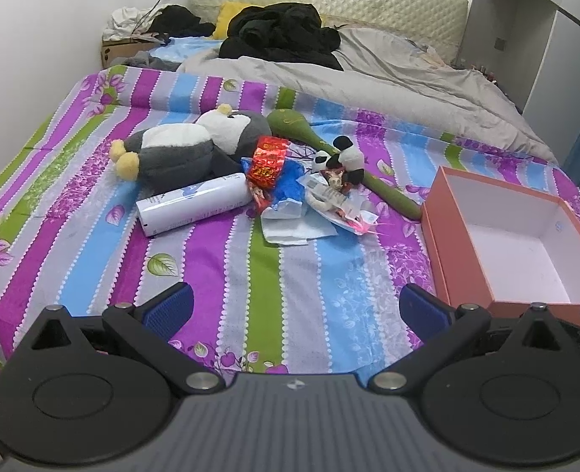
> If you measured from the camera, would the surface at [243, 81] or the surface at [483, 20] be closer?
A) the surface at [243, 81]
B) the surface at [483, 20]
A) the surface at [243, 81]
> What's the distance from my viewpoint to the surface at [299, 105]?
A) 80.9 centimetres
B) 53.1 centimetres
A) 80.9 centimetres
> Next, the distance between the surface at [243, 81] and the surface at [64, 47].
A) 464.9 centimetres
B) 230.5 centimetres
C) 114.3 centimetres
C) 114.3 centimetres
